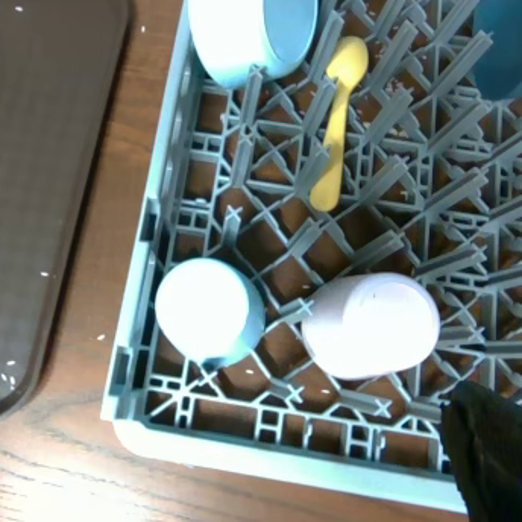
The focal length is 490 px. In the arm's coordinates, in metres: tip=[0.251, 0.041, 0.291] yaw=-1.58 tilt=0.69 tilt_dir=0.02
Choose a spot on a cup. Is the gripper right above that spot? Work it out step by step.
Cup: pixel (252, 12)
Spot straight below the gripper: (201, 390)
Gap right in the image: about 0.034 m
Gap up in the image: about 0.247 m
Image right, in the arm's axes = (cos(yaw), sin(yaw)) = (cos(-1.58), sin(-1.58)) = (-0.009, -1.000)
Image up, in the arm's axes = (-sin(yaw), cos(yaw)) = (1.000, -0.009)
Move = gap right * image right + gap up * image up = 0.034 * (-0.009, -1.000) + 0.247 * (1.000, -0.009) = (0.247, -0.036) m
Goal = tip + move = (0.251, 0.041) + (0.247, -0.036) = (0.498, 0.005) m
Distance to move = sqrt(0.247^2 + (-0.036)^2) = 0.250 m
Lined up (within 0.02 m)? 0.250 >= 0.02, so no
